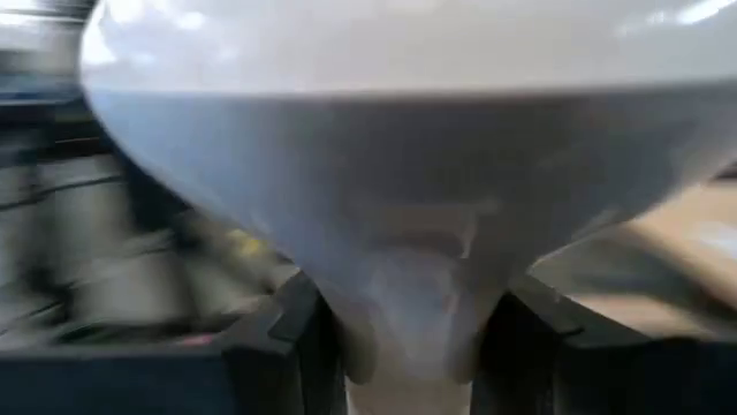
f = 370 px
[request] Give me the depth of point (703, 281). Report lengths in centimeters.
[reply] 58.1 cm
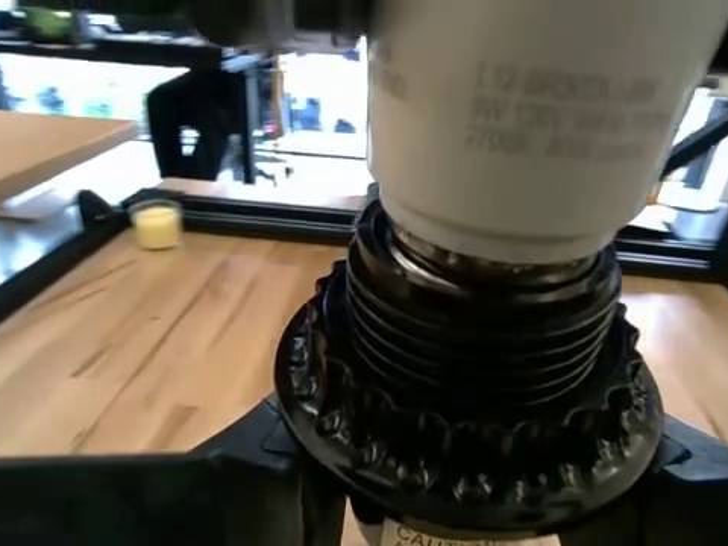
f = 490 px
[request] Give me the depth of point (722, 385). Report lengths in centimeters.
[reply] 40.5 cm
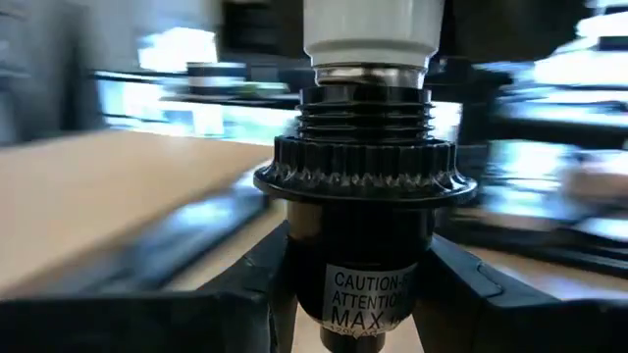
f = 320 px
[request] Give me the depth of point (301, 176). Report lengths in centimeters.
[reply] 7.7 cm
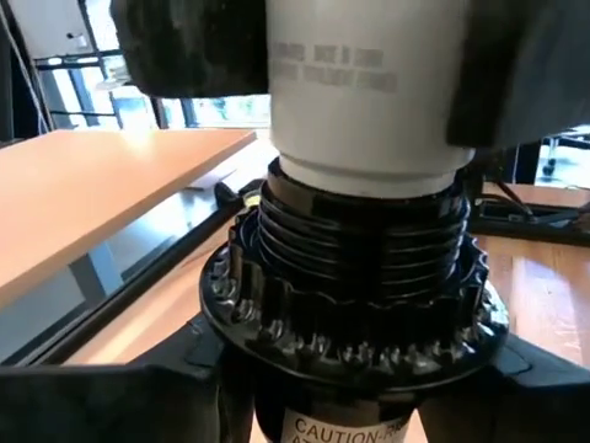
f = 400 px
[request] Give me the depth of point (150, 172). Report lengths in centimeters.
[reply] 77.9 cm
